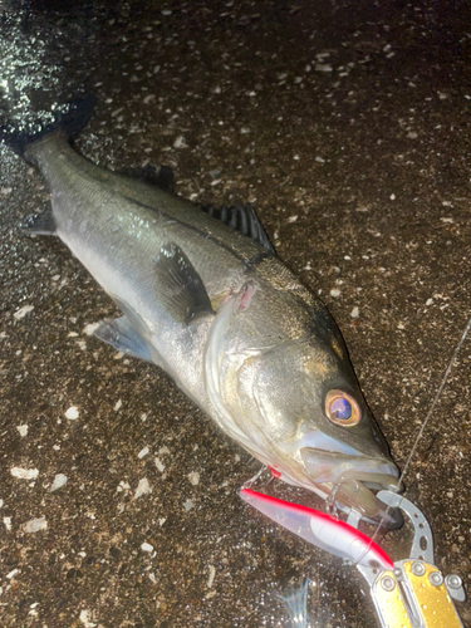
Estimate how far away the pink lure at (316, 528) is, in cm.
34.7
